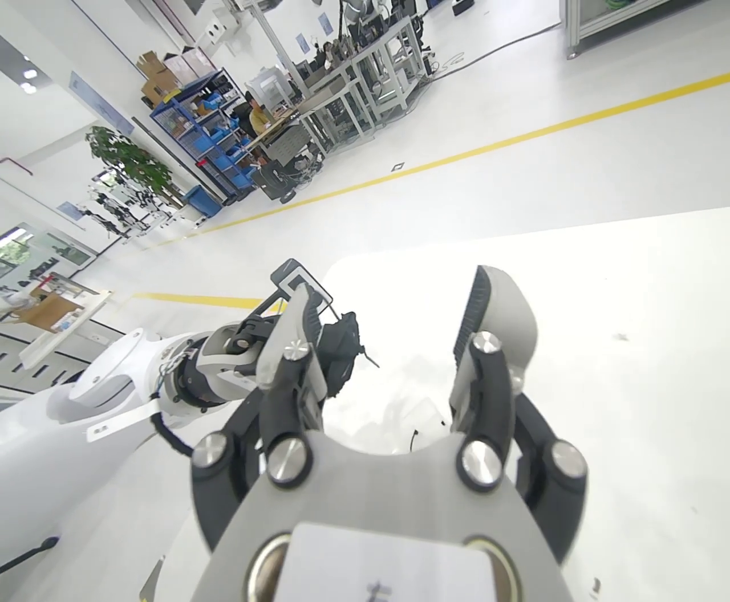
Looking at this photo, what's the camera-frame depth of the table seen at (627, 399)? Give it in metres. About 0.236 metres.
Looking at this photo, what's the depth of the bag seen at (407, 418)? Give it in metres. About 0.315 metres.
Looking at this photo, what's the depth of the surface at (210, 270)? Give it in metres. About 3.105 metres.
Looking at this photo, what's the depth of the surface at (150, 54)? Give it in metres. About 3.633 metres.
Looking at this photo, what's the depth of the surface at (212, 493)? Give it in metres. About 0.061 metres.
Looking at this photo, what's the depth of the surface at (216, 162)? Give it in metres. About 4.362 metres.
